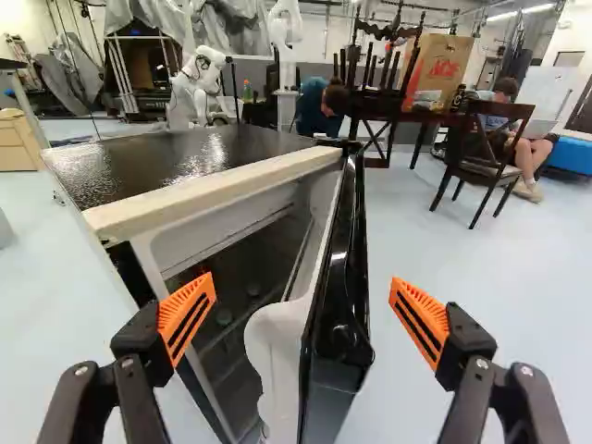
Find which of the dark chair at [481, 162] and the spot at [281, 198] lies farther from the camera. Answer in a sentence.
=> Of the dark chair at [481, 162] and the spot at [281, 198], the more remote from the camera is the dark chair at [481, 162].
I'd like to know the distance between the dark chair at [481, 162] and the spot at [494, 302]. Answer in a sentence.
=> The estimated distance from the spot at [494, 302] to the dark chair at [481, 162] is 3.7 feet.
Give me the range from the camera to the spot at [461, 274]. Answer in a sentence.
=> From the viewpoint of this photo, the spot at [461, 274] is 4.4 feet away.
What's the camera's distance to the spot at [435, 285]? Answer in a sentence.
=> From the lens, the spot at [435, 285] is about 4.1 feet away.
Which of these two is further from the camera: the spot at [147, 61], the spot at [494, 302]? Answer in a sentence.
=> Of the spot at [147, 61] and the spot at [494, 302], the one sitting further away is the spot at [147, 61].
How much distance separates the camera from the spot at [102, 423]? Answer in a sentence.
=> The distance between the lens and the spot at [102, 423] is 0.3 feet.
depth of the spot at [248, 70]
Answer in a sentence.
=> In camera coordinates, the spot at [248, 70] has a depth of 9.9 feet.
